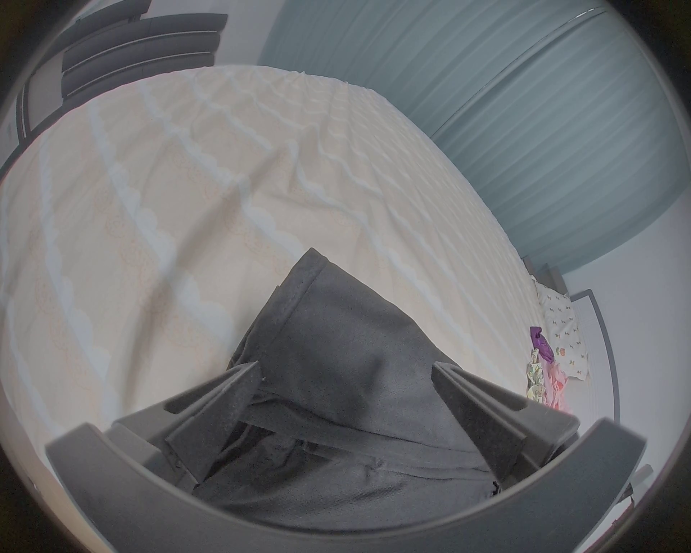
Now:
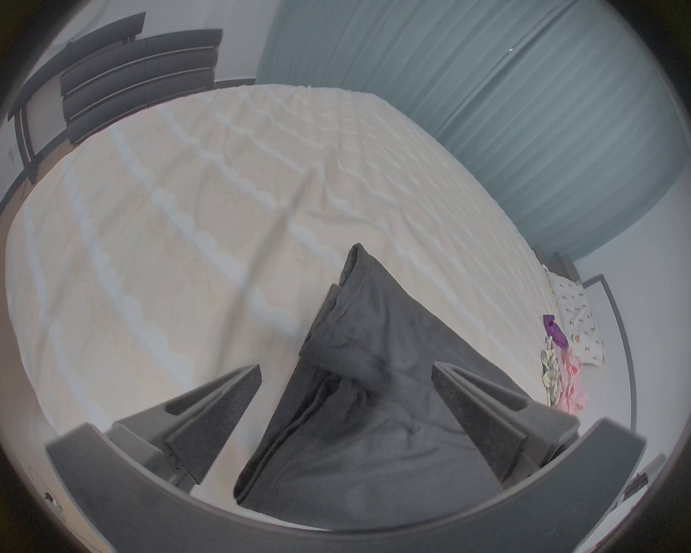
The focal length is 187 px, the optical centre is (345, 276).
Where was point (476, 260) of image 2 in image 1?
[465, 264]
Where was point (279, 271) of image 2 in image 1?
[221, 259]
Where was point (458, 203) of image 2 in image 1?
[450, 204]
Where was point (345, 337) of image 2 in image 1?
[292, 347]
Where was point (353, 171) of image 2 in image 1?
[335, 156]
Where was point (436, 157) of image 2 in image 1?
[431, 157]
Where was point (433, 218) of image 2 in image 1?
[422, 215]
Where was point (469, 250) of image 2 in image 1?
[458, 253]
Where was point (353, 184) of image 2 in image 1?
[332, 169]
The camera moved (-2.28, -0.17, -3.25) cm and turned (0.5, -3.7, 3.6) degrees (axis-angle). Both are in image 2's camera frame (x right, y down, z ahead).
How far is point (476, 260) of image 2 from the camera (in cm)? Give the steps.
Same point in image 1: (465, 264)
Lens distortion: too large to triangulate
Estimated depth ≈ 33.9 cm
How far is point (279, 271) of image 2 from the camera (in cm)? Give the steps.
Same point in image 1: (221, 259)
Lens distortion: too large to triangulate
Estimated depth ≈ 15.1 cm
